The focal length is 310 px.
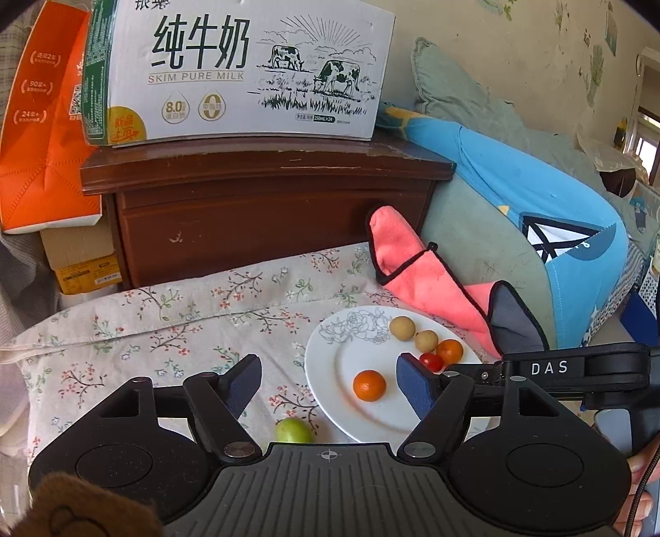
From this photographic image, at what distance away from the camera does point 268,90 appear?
0.969 feet

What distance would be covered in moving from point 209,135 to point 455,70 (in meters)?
0.707

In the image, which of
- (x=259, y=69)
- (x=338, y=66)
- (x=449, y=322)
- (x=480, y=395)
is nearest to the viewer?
(x=480, y=395)

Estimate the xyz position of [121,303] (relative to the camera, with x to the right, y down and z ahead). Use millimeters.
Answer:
(-225, 19, 275)

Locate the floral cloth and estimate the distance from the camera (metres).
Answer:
[165, 331], 0.298 metres

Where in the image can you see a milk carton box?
(239,70)

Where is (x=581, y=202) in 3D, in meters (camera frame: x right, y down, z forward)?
(0.303, -0.102, 0.272)

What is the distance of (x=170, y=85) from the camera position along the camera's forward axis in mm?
239

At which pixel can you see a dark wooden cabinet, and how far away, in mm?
(256, 207), 330 mm

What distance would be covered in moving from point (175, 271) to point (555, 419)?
36.0 centimetres

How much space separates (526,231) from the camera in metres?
0.342

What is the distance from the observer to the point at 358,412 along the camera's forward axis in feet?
0.834

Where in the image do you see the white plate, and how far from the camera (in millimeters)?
(330,359), 297 millimeters

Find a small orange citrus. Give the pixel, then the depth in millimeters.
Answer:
[369, 385], 258 millimeters

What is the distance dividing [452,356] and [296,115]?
33.2 centimetres

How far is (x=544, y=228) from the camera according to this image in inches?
12.50

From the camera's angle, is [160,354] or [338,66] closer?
[160,354]

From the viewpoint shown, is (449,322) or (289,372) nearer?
(289,372)

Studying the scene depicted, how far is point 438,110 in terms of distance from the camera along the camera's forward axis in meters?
0.592

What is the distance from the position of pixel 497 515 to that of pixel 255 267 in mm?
338

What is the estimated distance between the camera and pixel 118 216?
26.2 centimetres

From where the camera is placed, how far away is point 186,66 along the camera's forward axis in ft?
0.770

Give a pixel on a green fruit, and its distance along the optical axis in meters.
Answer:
(294, 431), 0.212 meters
